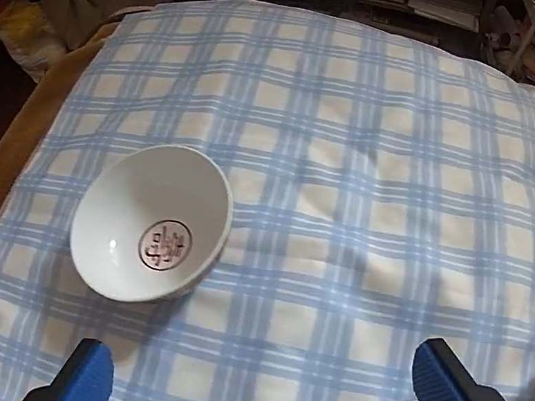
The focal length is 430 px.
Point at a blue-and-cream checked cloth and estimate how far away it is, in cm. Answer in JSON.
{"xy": [413, 194], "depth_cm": 32.1}
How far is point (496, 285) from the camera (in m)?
0.282
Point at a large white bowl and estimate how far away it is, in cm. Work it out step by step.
Position in the image: (152, 222)
Endpoints: (93, 289), (210, 159)
Size in pixels = sqrt((210 - 93)**2 + (289 - 159)**2) = 175 px
Real size ~ 11.3 cm
Depth = focal length * real size / size in pixels = 430 * 11.3 / 175 = 27.8 cm
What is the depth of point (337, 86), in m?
0.370
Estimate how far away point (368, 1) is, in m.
0.899
